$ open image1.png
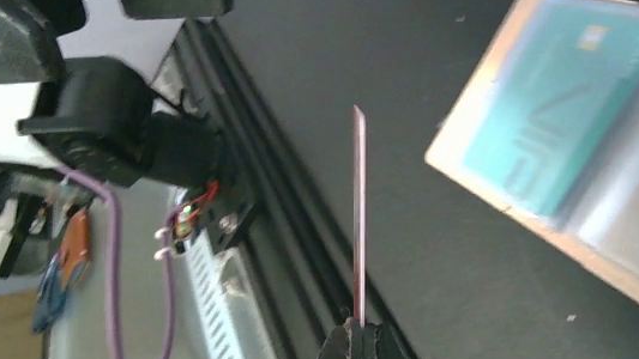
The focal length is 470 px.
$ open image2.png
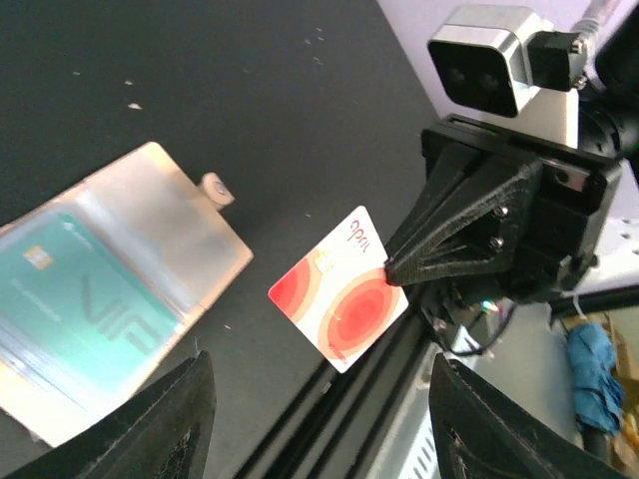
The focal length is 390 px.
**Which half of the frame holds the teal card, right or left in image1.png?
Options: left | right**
right

